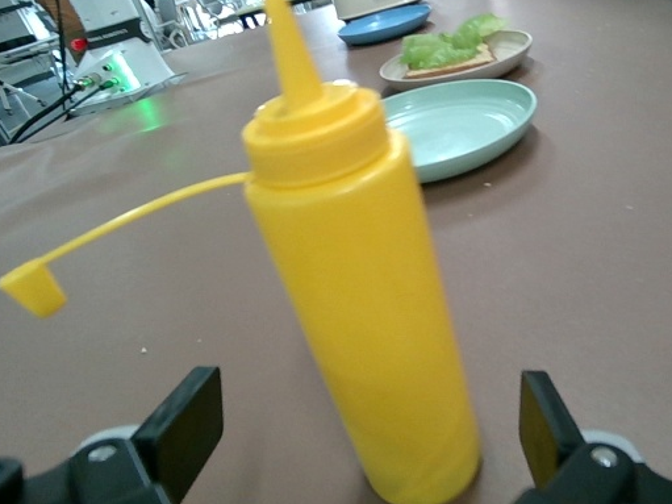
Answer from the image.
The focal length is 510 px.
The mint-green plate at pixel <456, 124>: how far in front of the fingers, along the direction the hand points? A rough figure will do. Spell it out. Thirty-four centimetres
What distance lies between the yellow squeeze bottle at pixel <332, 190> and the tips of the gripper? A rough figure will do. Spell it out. Seven centimetres
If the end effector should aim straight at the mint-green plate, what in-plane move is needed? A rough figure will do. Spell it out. Right: six centimetres, then up: nine centimetres
